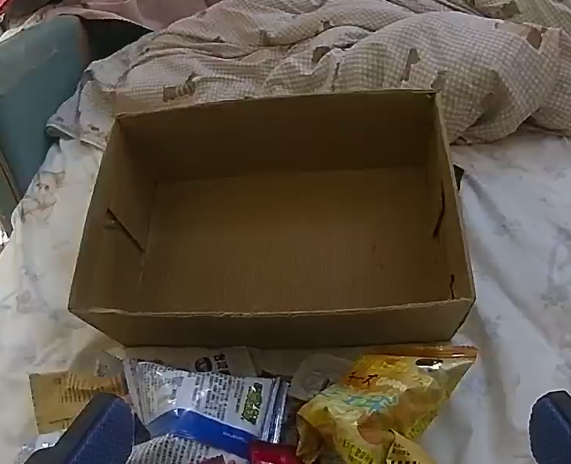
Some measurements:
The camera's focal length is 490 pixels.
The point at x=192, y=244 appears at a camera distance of 44.7cm.
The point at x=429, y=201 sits 42.2cm from the camera.
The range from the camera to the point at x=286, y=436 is 30.0cm.
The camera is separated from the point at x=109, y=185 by 39.2cm.
